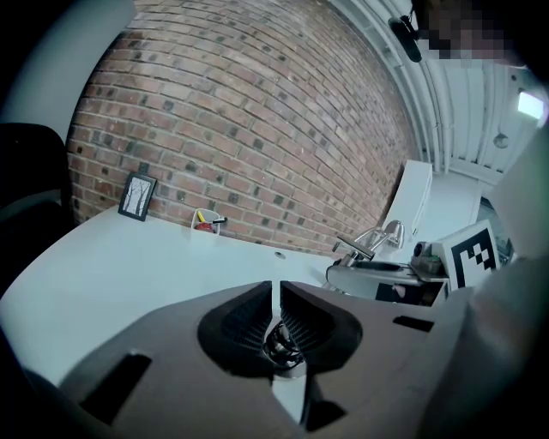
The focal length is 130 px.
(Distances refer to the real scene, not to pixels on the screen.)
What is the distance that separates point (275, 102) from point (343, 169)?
50.5 centimetres

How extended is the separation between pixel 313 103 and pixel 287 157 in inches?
11.75

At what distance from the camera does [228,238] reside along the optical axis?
531 mm

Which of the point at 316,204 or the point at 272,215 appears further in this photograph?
the point at 316,204

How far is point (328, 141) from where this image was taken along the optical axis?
571 millimetres

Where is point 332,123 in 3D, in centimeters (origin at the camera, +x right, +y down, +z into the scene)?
(29.3, -48.3, 53.9)

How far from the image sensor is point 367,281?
10.8cm

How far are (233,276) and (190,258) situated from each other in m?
0.14

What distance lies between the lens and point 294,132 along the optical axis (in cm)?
49.2

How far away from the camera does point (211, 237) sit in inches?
15.49

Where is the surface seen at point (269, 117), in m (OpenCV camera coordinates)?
(-0.019, -0.396, 0.432)

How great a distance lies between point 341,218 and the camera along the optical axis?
2.718 feet

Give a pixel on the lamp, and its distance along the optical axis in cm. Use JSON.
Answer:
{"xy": [395, 231], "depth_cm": 22.9}

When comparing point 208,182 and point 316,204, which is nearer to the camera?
point 208,182

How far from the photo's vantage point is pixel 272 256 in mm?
552

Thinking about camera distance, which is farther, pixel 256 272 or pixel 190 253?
pixel 256 272

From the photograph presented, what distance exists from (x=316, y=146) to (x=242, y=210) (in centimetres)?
45.6

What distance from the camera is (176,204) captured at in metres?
0.42
